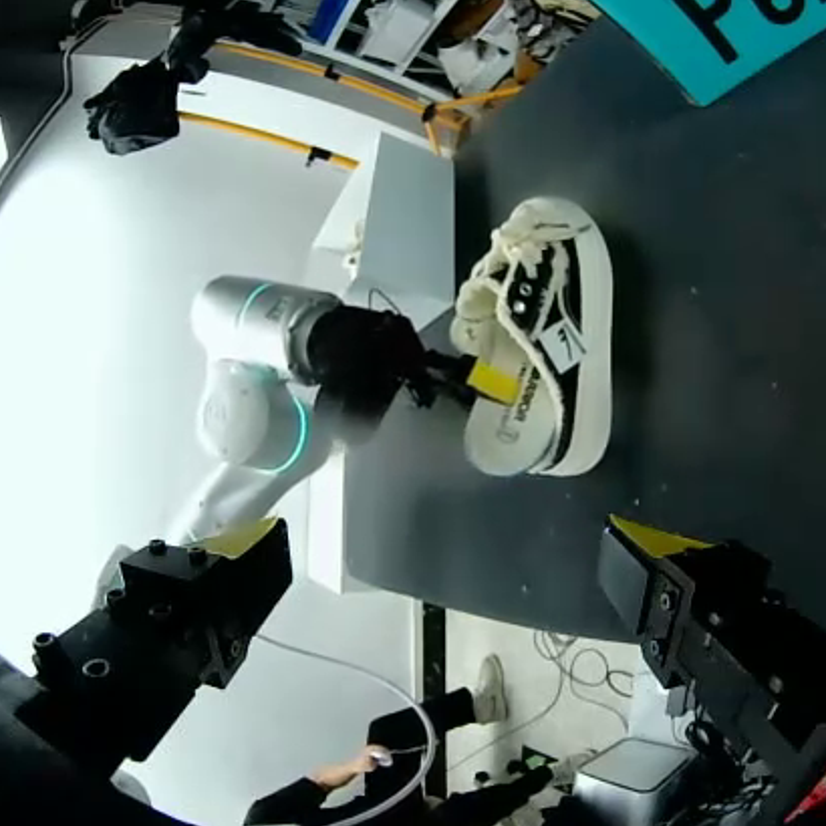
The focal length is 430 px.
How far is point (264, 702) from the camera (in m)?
1.216
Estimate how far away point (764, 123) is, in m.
0.210
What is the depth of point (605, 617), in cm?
27.4
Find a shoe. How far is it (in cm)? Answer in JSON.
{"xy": [542, 357], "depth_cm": 29.2}
